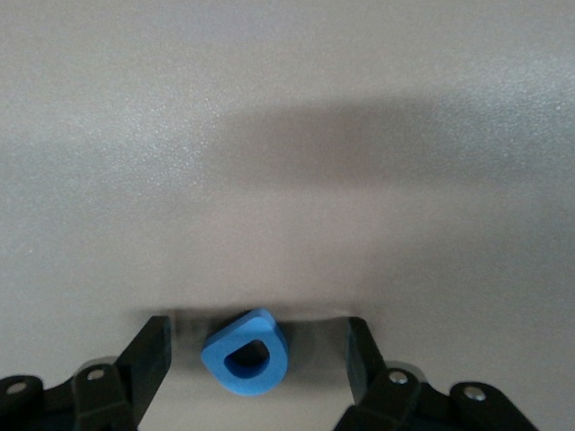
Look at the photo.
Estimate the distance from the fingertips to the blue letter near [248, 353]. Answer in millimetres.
8
